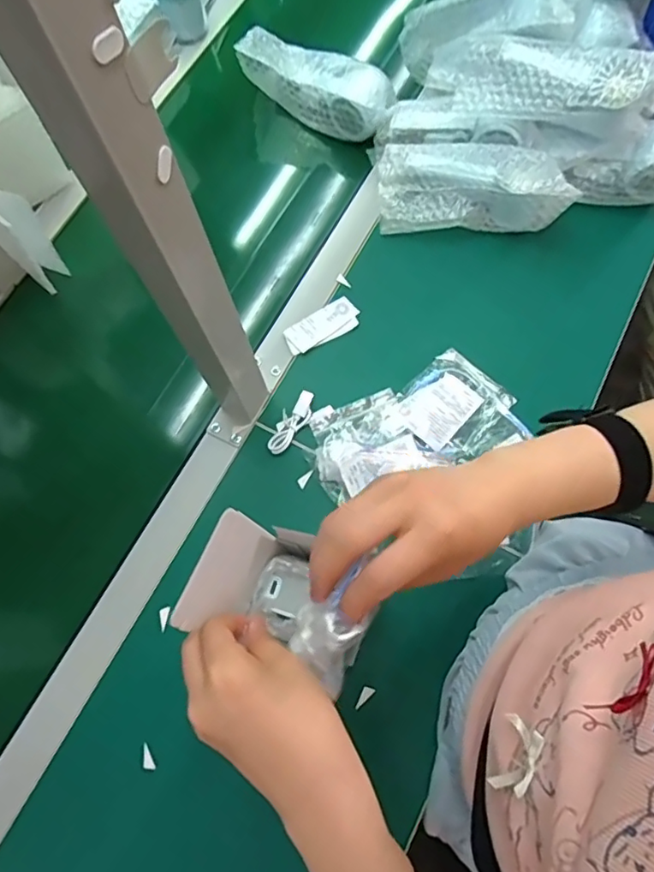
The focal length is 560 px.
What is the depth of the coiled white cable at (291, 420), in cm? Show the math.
Endpoints: (313, 394), (269, 451)
Actual size ≈ 7.5 cm
Size in pixels = √((313 - 269)² + (451 - 394)²) = 72 px
Depth = focal length · actual size / size in pixels = 560 · 7.5 / 72 = 58.3 cm
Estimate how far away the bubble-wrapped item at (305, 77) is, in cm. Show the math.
Endpoints: (233, 46), (394, 104)
Actual size ≈ 21.0 cm
Size in pixels = √((394 - 233)² + (104 - 46)²) = 171 px
Depth = focal length · actual size / size in pixels = 560 · 21.0 / 171 = 68.8 cm
